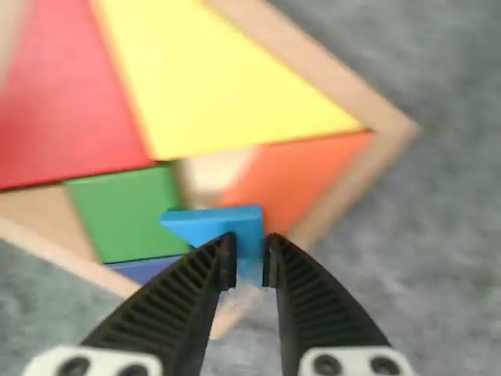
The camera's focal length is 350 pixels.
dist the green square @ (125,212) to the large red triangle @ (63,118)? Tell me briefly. Estimated: 0.038 m.
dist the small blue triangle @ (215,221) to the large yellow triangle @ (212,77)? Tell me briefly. Estimated: 0.049 m.
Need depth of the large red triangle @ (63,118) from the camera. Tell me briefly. It's roughly 0.114 m from the lens.
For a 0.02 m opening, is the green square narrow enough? No
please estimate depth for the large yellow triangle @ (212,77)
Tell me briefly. Somewhere near 0.107 m.
